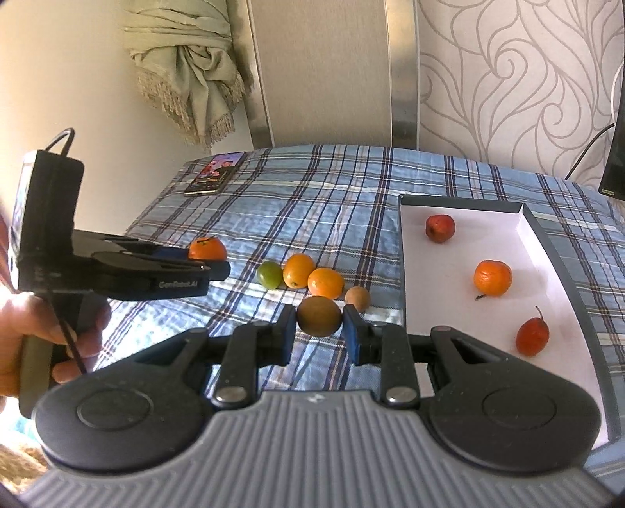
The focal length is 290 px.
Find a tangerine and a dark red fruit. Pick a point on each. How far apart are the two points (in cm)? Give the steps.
Tangerine: at (492, 277), depth ≈ 23.1 cm
Dark red fruit: at (440, 228), depth ≈ 30.4 cm
Gap across the image ≈ 5.4 cm
Depth gap = 30.4 − 23.1 = 7.3 cm
Distance = √(gap across the image² + depth gap²) = √(5.4² + 7.3²) = 9.1 cm
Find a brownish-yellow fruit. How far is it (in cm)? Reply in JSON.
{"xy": [318, 315], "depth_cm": 13.3}
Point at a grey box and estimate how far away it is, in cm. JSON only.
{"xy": [547, 242], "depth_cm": 24.4}
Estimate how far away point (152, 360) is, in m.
0.066
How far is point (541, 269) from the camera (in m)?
0.251
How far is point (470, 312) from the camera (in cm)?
23.7
